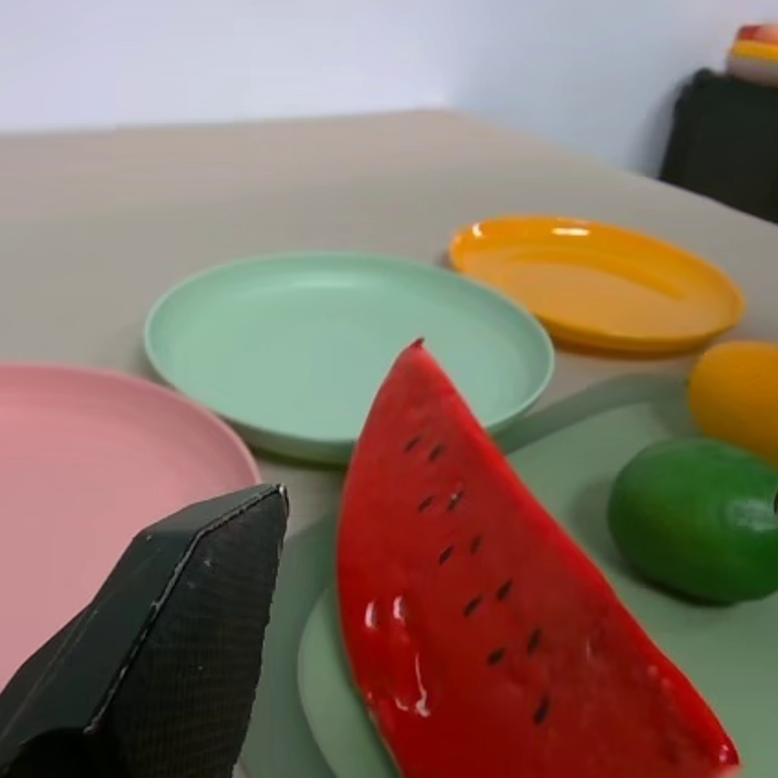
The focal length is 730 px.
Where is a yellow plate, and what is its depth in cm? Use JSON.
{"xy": [606, 286], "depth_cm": 50.1}
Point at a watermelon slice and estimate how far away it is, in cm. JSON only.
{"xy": [536, 721], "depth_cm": 14.3}
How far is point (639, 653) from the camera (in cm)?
13.1
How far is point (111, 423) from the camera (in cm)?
28.5
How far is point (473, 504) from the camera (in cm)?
17.9
